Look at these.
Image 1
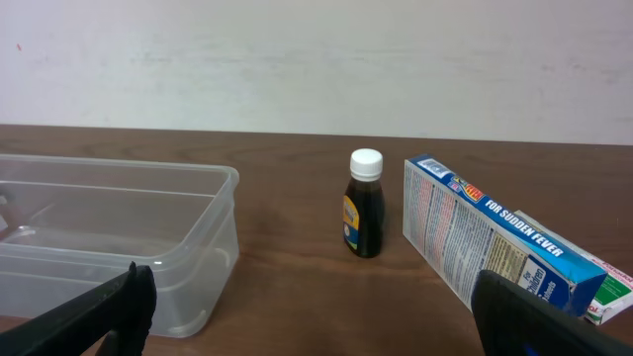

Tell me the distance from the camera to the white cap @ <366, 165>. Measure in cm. around 29 cm
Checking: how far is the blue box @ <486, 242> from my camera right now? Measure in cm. around 24 cm
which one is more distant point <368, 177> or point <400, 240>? point <400, 240>
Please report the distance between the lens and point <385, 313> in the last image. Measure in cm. around 28 cm
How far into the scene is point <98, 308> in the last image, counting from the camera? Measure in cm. around 7 cm
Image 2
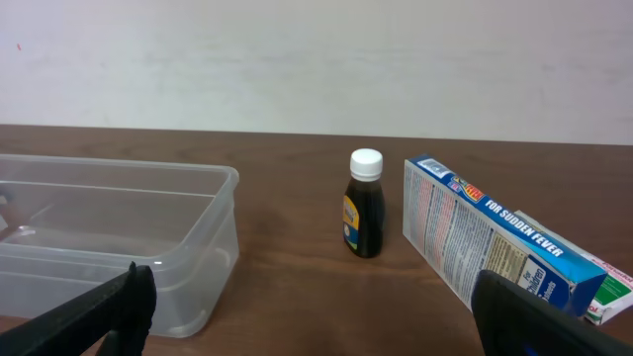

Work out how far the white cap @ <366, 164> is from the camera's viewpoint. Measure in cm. around 29 cm
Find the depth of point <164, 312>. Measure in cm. around 24 cm
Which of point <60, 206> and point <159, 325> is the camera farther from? point <60, 206>
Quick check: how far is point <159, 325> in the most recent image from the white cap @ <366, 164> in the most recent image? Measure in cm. around 22 cm
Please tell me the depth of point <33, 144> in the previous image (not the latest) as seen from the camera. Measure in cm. around 62 cm
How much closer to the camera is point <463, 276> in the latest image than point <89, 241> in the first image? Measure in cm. 10 cm
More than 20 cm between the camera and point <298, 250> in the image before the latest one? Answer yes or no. yes
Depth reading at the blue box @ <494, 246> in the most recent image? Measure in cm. around 23 cm
